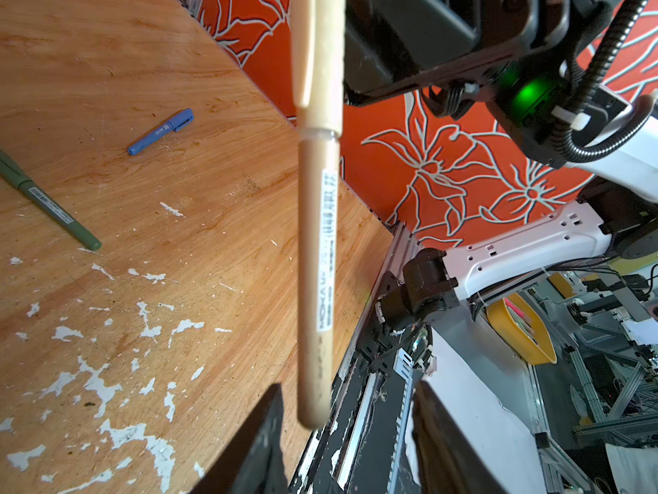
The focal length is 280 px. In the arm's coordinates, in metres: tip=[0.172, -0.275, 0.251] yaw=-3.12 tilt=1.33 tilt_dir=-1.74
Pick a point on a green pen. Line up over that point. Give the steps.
Green pen: pixel (32, 192)
Spot straight below the gripper: (169, 484)
Gap right in the picture ~ -0.202 m
Gap up in the picture ~ 0.182 m
Picture right, in the arm's axes = (cos(yaw), sin(yaw)) = (cos(-3.12), sin(-3.12)) = (-1.000, -0.022)
Picture up, in the arm's axes = (-sin(yaw), cos(yaw)) = (0.022, -1.000)
Move = gap right * picture right + gap up * picture up = -0.202 * (-1.000, -0.022) + 0.182 * (0.022, -1.000) = (0.206, -0.178) m
New position = tip + move = (0.172, -0.275) + (0.206, -0.178) = (0.378, -0.453) m
Length of the move = sqrt(0.206**2 + (-0.178)**2) = 0.272 m
Lined up to begin with (within 0.02 m)? 0.272 >= 0.02, so no
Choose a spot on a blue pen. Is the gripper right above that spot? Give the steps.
Blue pen: pixel (161, 130)
Spot straight below the gripper: (169, 484)
Gap right in the picture ~ -0.166 m
Gap up in the picture ~ 0.351 m
Picture right, in the arm's axes = (cos(yaw), sin(yaw)) = (cos(-3.12), sin(-3.12)) = (-1.000, -0.022)
Picture up, in the arm's axes = (-sin(yaw), cos(yaw)) = (0.022, -1.000)
Move = gap right * picture right + gap up * picture up = -0.166 * (-1.000, -0.022) + 0.351 * (0.022, -1.000) = (0.174, -0.347) m
New position = tip + move = (0.172, -0.275) + (0.174, -0.347) = (0.346, -0.622) m
Length of the move = sqrt(0.174**2 + (-0.347)**2) = 0.388 m
Lined up (within 0.02 m)? 0.388 >= 0.02, so no
